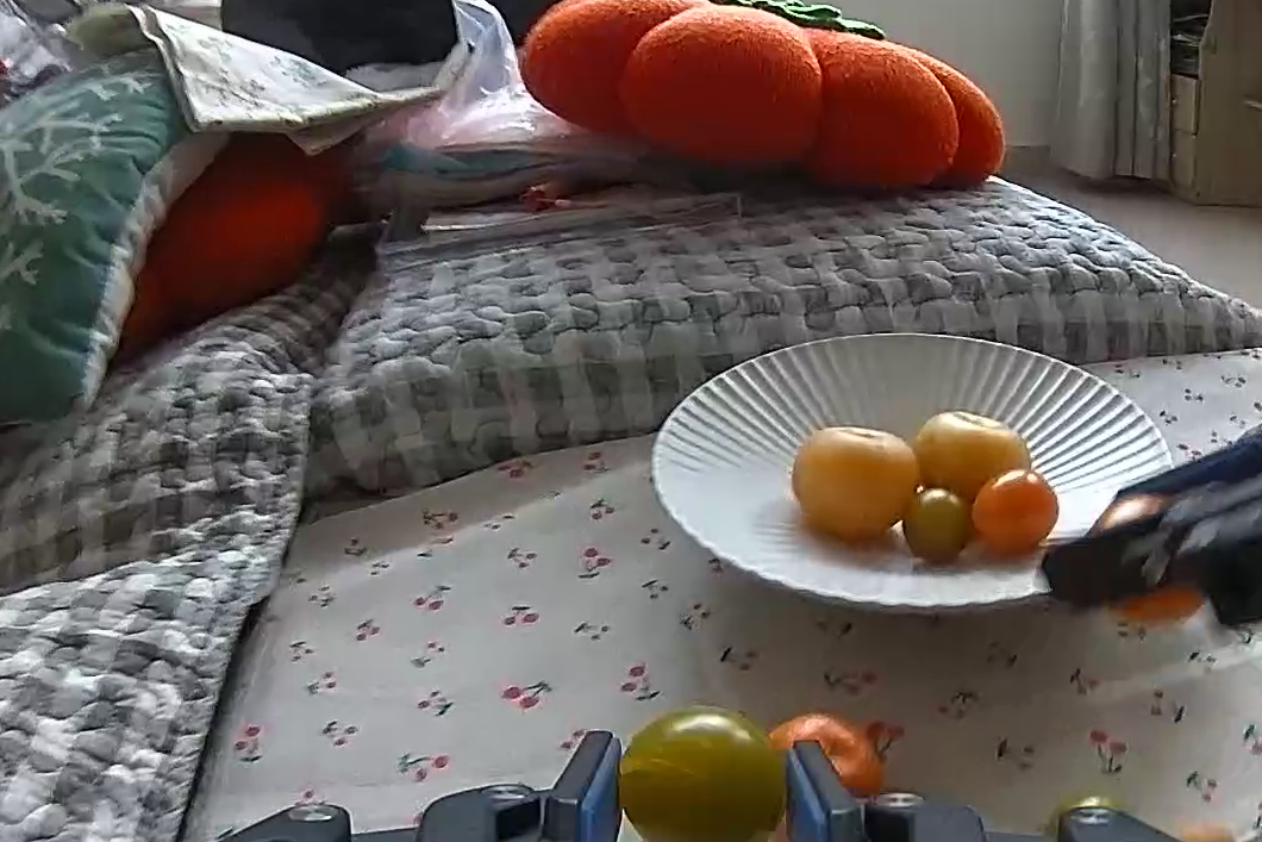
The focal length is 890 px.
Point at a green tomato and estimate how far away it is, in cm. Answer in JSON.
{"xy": [936, 525], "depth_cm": 32.5}
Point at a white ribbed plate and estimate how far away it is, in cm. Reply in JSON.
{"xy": [730, 440], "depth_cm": 38.7}
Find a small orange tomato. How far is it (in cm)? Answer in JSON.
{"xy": [1014, 509], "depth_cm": 31.1}
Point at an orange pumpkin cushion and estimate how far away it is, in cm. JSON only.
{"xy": [717, 85], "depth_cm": 49.2}
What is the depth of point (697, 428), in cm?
38.4
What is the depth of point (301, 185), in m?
0.561
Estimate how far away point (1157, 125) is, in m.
2.005
